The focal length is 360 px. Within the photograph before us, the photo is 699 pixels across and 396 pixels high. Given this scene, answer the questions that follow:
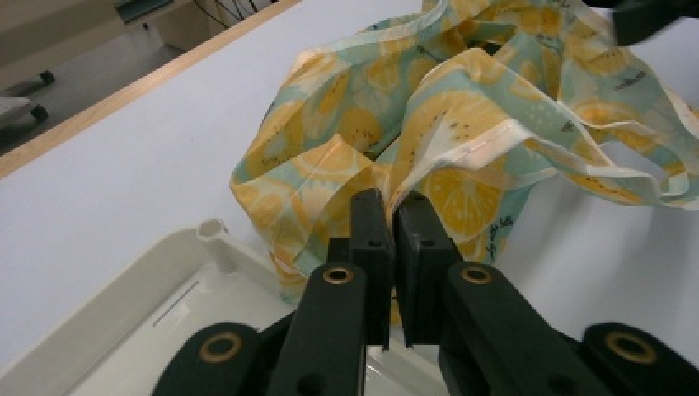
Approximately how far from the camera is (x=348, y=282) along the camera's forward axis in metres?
0.069

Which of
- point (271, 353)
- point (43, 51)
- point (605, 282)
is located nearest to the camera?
point (271, 353)

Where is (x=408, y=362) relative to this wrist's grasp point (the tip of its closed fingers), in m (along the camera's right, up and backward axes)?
(0.016, -0.064, -0.041)

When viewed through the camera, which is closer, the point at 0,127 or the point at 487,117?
the point at 487,117

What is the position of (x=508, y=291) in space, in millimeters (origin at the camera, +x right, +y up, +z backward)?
(29, -17, -65)

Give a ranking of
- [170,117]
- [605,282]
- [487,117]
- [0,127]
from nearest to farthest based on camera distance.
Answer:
[487,117]
[605,282]
[170,117]
[0,127]

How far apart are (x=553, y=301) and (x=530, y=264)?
2.4cm

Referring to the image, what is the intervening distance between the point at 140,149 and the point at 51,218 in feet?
0.292

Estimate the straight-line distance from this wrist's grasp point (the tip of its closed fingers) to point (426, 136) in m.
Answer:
0.030

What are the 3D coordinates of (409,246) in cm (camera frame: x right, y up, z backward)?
(1.3, -1.1, -8.0)

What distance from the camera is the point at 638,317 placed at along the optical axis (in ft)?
0.618

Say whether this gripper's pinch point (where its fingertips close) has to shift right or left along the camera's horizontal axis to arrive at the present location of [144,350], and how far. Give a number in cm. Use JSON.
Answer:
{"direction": "left", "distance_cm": 12.7}

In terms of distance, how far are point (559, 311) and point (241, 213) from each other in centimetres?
21.4

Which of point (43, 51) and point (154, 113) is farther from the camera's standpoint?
point (43, 51)

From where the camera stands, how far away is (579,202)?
24.0 centimetres

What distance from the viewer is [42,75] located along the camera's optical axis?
1.698 m

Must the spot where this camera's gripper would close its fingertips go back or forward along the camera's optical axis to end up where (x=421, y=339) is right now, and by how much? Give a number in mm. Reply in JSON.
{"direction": "back", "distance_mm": 34}

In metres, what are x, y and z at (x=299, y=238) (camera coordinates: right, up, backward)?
(-0.016, -0.013, -0.115)

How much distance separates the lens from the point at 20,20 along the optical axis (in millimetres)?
1078

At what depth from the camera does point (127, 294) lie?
0.203 meters

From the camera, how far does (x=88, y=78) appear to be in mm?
1717

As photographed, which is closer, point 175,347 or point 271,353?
point 271,353

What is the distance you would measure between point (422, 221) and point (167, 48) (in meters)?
2.139

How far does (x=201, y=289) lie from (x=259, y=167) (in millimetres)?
109

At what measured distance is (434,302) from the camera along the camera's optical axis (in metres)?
0.077

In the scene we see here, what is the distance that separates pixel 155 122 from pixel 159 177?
8.5cm

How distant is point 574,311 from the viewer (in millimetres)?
195
